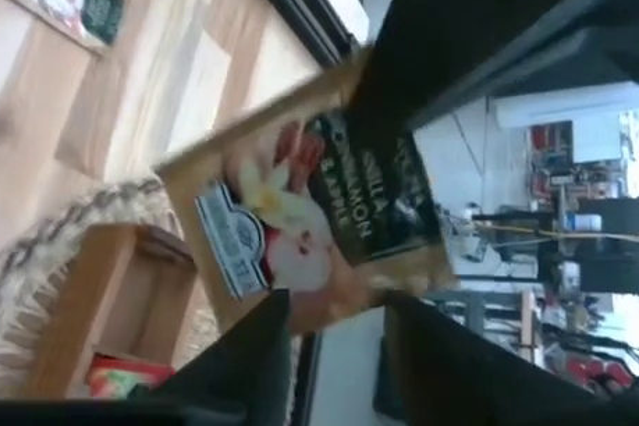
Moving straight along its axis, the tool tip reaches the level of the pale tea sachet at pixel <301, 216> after 2 centimeters.
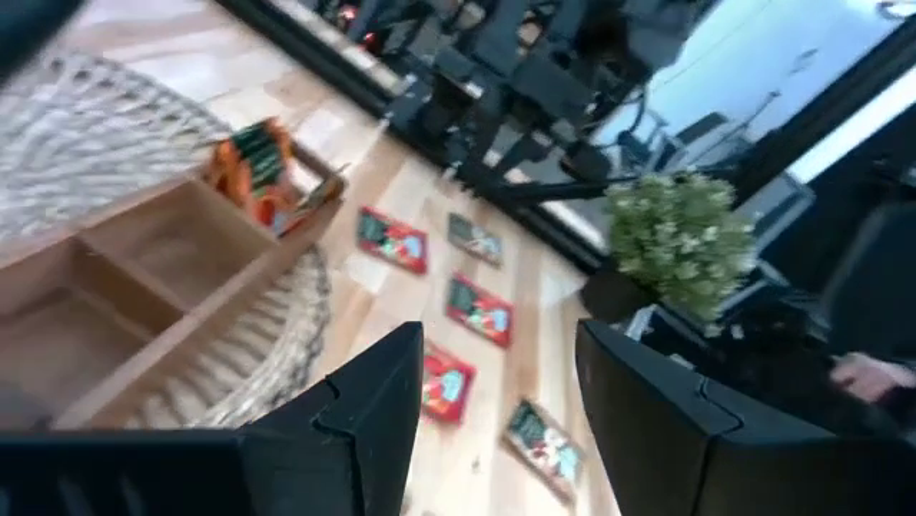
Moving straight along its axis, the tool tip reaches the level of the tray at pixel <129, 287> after 11 centimeters.
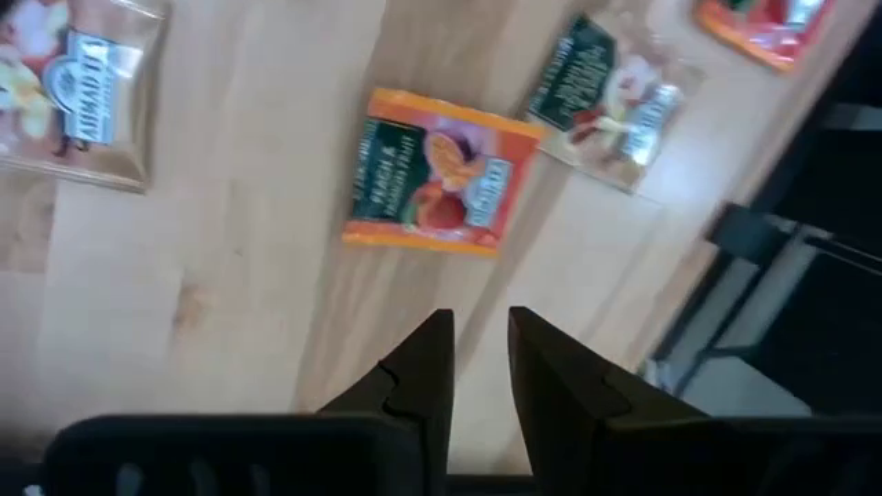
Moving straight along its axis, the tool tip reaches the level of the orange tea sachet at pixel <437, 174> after 10 centimeters.
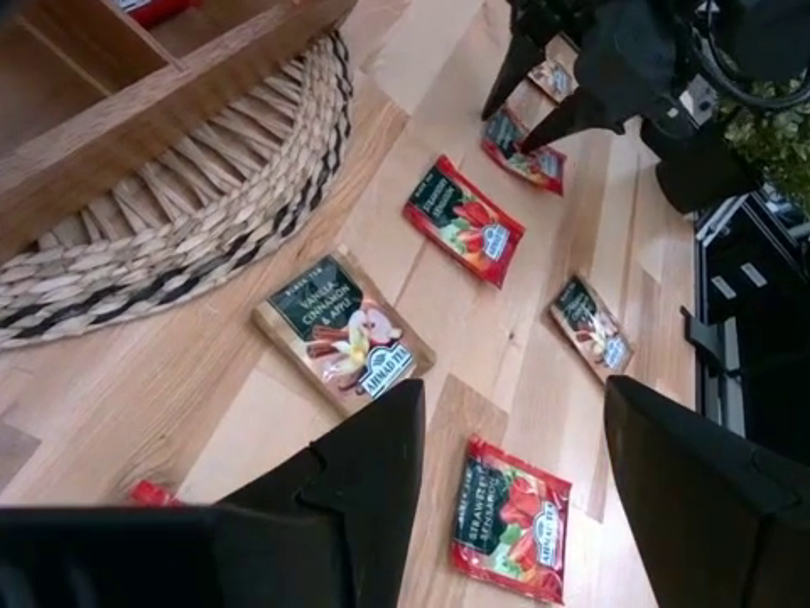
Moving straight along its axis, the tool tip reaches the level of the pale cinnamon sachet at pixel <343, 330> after 14 centimeters.
